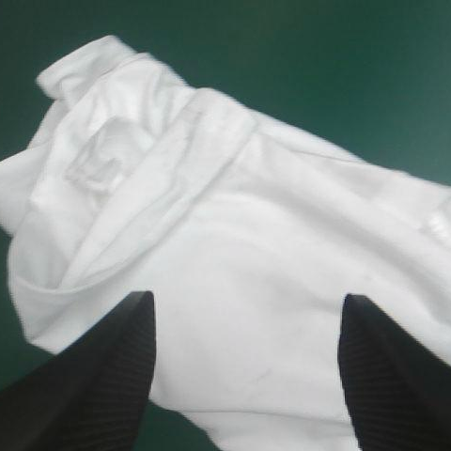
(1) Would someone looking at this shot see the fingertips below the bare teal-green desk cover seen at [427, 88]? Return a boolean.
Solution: True.
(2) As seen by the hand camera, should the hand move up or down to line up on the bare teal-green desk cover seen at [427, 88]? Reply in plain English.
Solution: Move the hand up.
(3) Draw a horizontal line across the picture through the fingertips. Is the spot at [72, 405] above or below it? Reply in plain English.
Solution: The spot at [72, 405] appears below the fingertips in the picture.
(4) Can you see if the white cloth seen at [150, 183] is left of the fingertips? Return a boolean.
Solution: true
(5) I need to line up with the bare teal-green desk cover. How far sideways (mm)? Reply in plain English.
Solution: It's 99 mm to the right.
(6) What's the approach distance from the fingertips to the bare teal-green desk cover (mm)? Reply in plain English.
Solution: 158 mm along the approach axis.
